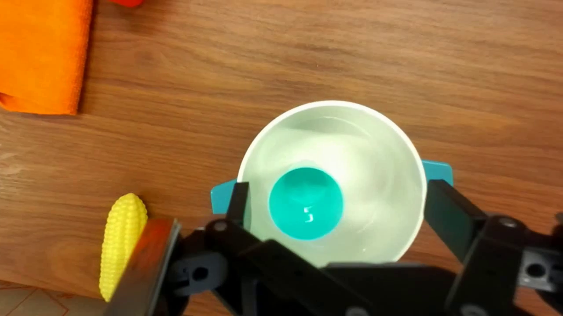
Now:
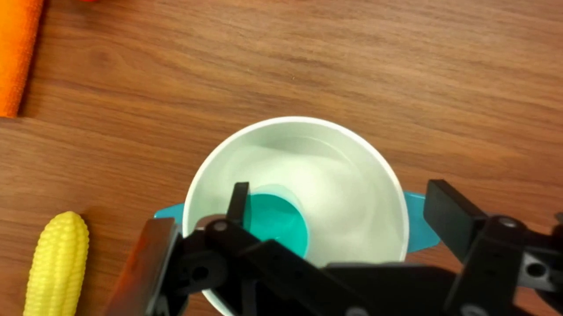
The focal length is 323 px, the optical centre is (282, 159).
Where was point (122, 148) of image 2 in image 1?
[169, 136]
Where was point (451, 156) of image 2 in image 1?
[460, 128]
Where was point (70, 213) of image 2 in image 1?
[131, 194]
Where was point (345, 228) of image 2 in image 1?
[369, 195]
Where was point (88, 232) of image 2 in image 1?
[146, 211]
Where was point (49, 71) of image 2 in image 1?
[102, 72]
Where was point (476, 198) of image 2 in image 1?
[483, 163]
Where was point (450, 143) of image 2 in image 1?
[458, 116]
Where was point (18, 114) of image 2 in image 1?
[78, 111]
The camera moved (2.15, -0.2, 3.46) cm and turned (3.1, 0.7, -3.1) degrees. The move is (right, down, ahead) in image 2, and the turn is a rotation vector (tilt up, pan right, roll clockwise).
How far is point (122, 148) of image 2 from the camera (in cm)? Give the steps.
Same point in image 1: (169, 136)
Lens distortion: small
Without the rotation = (169, 136) rotated by (-3.1, -0.7, 3.1) degrees = (166, 147)
Disparity in x = 166 - 122 = 44 px
Pixels from centre = 166 - 282 = -116 px
Depth = (focal length * move right - pixels from centre * move ahead) / disparity = (323 * 2.15 - (-116) * 3.46) / 44 = (694.45 - (-401.36)) / 44 = 1095.81 / 44 = 24.9 cm
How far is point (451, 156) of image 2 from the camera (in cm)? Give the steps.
Same point in image 1: (460, 128)
Lens distortion: small
Without the rotation = (460, 128) rotated by (-3.1, -0.7, 3.1) degrees = (455, 155)
Disparity in x = 455 - 451 = 4 px, too small to triangulate
Depth by eye ≈ 23.8 cm
